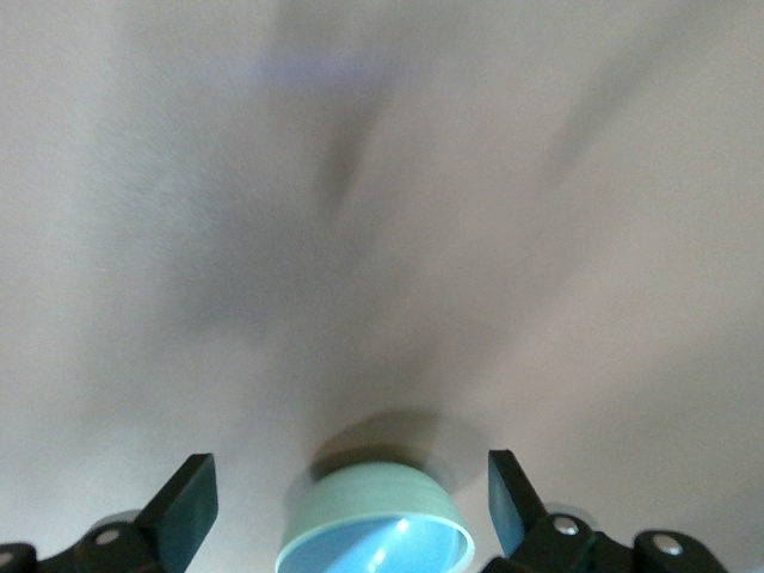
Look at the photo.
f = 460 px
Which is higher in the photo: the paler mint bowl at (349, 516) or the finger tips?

the finger tips

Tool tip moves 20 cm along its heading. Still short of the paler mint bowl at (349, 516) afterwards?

no

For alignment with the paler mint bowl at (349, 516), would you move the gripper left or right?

left

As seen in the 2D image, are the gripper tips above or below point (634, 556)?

above

